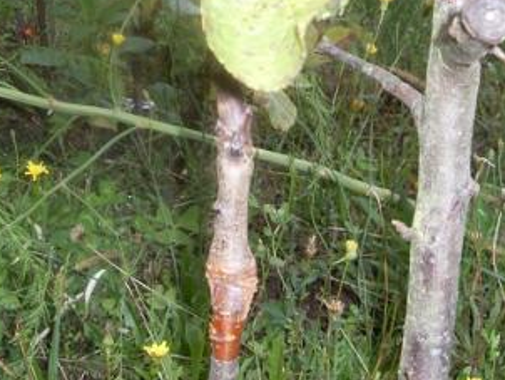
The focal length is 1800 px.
- Depth estimate for the young tree trunk located at 438,123, please.
- ~83.7 cm
- How wide does the hand have to open to take the tree branch located at 377,77?
- ~0.7 cm
- Depth reading at the tree branch located at 377,77?
- ~85.5 cm
